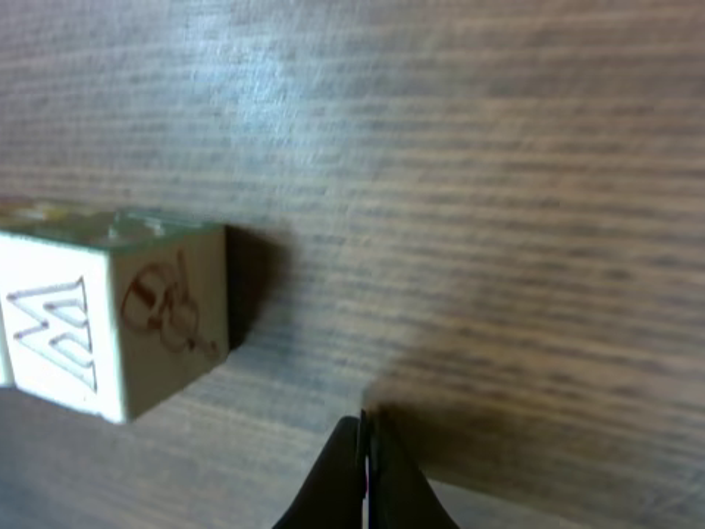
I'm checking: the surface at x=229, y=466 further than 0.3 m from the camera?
no
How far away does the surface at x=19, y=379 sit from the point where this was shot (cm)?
roughly 8.8 cm
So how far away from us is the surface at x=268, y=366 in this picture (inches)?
roughly 4.0 in
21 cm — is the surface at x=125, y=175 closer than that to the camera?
yes
